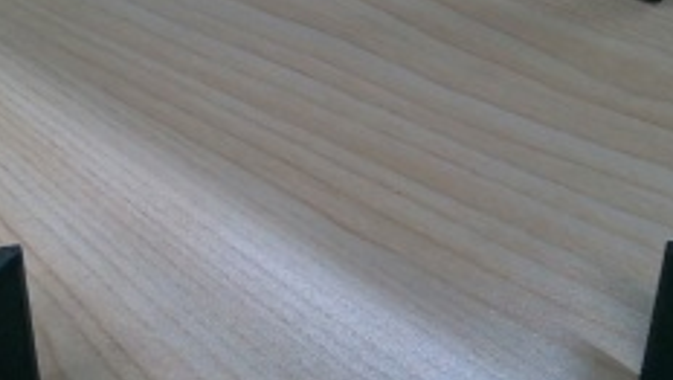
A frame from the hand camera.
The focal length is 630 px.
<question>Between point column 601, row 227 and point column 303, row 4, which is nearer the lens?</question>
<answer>point column 601, row 227</answer>
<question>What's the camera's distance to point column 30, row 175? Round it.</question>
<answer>15cm</answer>
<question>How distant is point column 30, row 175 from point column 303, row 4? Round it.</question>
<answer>10cm</answer>
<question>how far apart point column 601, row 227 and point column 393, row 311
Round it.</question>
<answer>6cm</answer>
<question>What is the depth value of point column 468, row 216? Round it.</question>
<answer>15cm</answer>
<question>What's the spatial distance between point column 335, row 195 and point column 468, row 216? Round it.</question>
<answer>3cm</answer>
